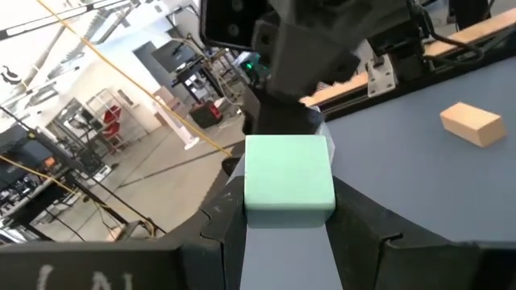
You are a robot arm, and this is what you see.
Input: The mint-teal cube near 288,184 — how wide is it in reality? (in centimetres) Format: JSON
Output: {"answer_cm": 3}
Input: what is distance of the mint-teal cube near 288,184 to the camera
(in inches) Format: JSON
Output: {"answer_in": 4}
